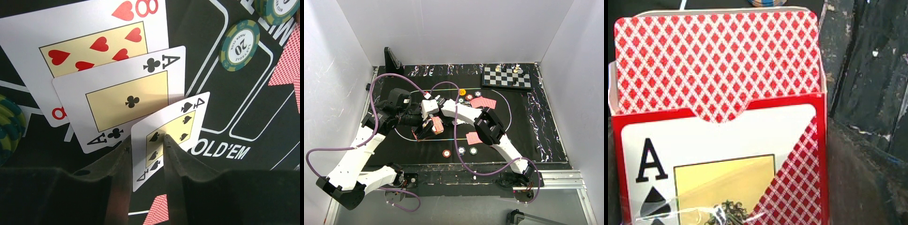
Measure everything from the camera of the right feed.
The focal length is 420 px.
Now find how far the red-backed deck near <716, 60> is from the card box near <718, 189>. about 40 millimetres
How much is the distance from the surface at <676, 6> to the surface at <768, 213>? about 295 millimetres
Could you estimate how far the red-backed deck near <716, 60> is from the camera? about 129 millimetres
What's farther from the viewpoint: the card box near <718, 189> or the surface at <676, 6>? the surface at <676, 6>
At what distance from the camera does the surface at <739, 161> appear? about 131 millimetres
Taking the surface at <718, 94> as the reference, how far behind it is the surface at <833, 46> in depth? about 289 millimetres
